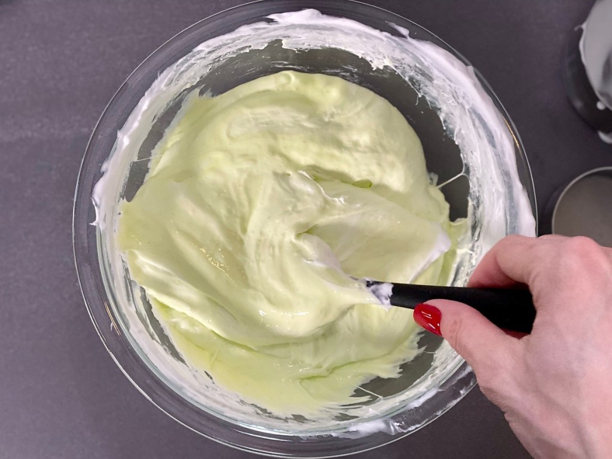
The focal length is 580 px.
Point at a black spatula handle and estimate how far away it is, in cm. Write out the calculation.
Pixel: (479, 299)
Endpoints: (392, 289), (535, 311)
Span in pixels = sqrt((535 - 392)^2 + (311 - 289)^2) = 145 px
Actual span: about 7.2 cm
Distance = focal length * actual span / span in pixels = 580 * 7.2 / 145 = 28.8 cm
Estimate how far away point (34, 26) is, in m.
0.410
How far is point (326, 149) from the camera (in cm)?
37.7
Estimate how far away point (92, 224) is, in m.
0.350
